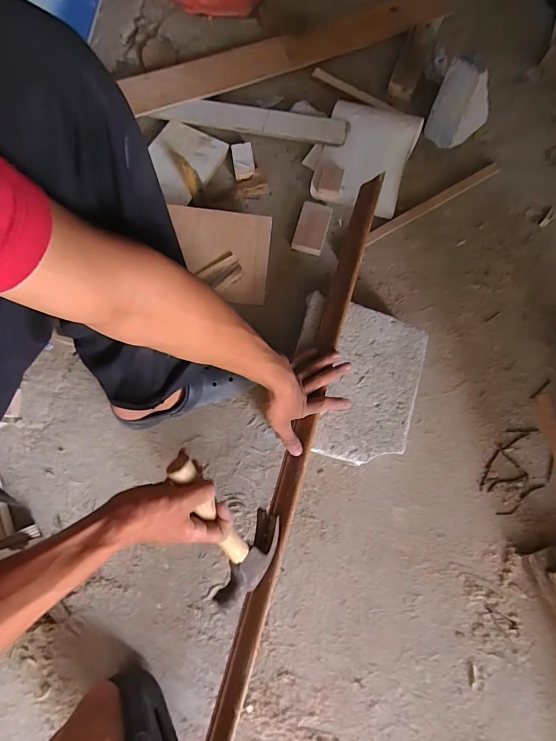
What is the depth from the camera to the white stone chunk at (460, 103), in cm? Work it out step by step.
Opposite edges: (475, 63), (440, 148)
Real span across the line of sight ~ 17.9 cm
Span in the image = sqrt((475 - 440)**2 + (148 - 63)**2) = 92 px
Focal length ~ 380 px
Distance = focal length * real span / span in the image = 380 * 17.9 / 92 = 73.9 cm
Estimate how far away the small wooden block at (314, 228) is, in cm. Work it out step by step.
Opposite edges: (319, 203), (304, 253)
Real span across the line of sight ~ 9.9 cm
Span in the image = sqrt((319 - 304)**2 + (253 - 203)**2) = 52 px
Distance = focal length * real span / span in the image = 380 * 9.9 / 52 = 72.3 cm
